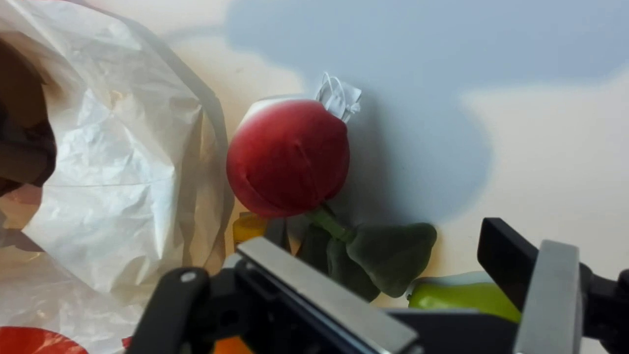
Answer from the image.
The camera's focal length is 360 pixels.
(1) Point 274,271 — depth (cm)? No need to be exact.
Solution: Point 274,271 sits 10 centimetres from the camera.
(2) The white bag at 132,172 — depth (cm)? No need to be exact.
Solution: The range from the camera to the white bag at 132,172 is 22 centimetres.
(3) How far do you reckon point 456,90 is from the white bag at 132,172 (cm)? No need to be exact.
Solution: Measured in 3D, the distance from point 456,90 to the white bag at 132,172 is 22 centimetres.
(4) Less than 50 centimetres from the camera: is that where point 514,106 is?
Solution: yes
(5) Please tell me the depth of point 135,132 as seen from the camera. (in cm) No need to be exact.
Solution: The z-distance from the camera to point 135,132 is 21 centimetres.
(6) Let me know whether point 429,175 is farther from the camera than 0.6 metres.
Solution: no
